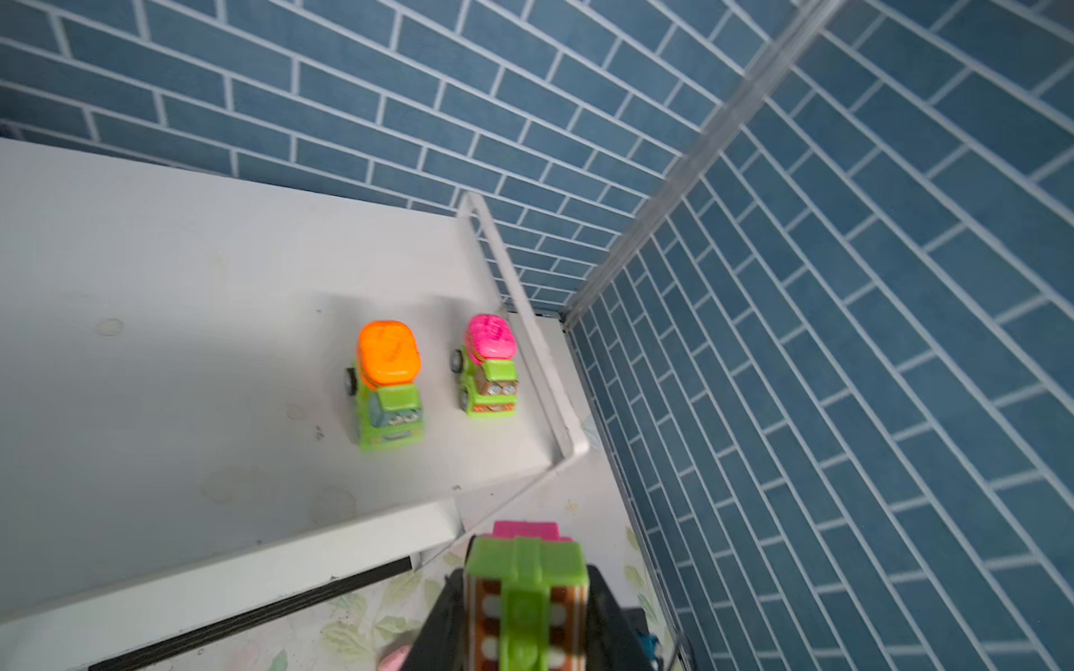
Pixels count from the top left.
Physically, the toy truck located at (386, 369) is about 58 millimeters in length.
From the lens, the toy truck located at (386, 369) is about 167 millimeters away.
